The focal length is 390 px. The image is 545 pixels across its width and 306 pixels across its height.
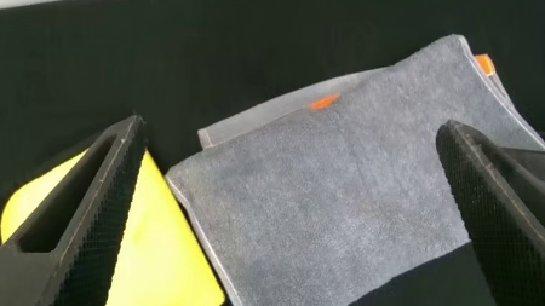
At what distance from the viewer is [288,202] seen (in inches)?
13.15

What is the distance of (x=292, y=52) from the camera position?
1.283ft

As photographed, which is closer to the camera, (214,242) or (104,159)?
(104,159)

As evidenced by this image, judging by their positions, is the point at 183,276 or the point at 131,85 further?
the point at 131,85

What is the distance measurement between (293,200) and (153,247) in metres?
0.123

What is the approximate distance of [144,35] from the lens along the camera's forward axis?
36.5 centimetres

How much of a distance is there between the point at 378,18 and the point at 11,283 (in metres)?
0.426

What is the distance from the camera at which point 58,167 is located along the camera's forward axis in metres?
0.281

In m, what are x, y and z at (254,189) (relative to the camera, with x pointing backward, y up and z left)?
(-0.331, -0.030, 0.015)

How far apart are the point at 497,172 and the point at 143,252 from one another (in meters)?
0.233

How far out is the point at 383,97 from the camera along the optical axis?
1.261ft

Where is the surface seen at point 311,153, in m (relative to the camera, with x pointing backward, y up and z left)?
(-0.351, 0.000, -0.035)

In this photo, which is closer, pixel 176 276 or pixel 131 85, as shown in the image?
pixel 176 276

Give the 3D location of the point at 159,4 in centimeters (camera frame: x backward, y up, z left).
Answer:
(-37.8, 14.7, 11.2)

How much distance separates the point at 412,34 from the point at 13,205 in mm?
403

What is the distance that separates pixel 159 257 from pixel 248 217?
0.271 ft

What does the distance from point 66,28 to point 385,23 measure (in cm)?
32.3

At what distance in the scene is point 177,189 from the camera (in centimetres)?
31.8

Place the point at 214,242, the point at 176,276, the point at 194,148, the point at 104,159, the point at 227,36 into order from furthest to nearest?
the point at 227,36 → the point at 194,148 → the point at 214,242 → the point at 176,276 → the point at 104,159

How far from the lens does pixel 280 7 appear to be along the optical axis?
15.89 inches

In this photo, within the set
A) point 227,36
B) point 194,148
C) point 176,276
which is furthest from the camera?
point 227,36

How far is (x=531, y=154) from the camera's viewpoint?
348 millimetres

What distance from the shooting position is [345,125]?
36.2 centimetres
